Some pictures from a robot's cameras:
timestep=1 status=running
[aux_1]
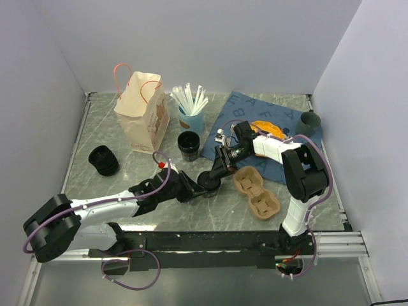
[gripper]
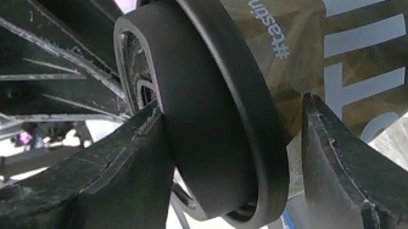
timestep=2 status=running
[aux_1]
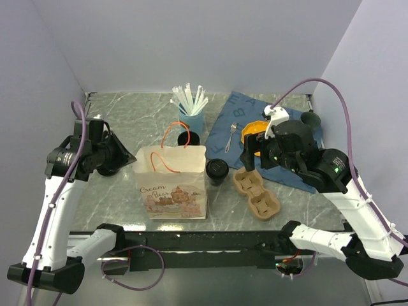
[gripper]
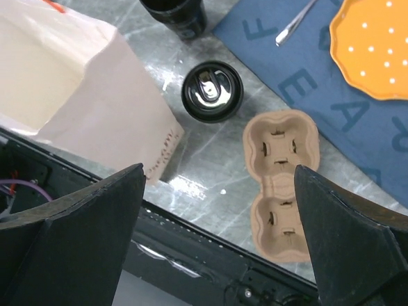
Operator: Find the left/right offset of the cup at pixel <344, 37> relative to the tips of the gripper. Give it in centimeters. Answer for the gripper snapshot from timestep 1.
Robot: Maybe 3.2 centimeters right.
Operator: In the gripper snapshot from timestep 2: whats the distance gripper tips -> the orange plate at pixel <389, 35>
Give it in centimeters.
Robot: Estimated at 42.8 centimeters.
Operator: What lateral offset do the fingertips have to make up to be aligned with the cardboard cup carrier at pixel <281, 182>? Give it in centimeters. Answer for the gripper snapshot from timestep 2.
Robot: 8.1 centimeters right to line up with the cardboard cup carrier at pixel <281, 182>.
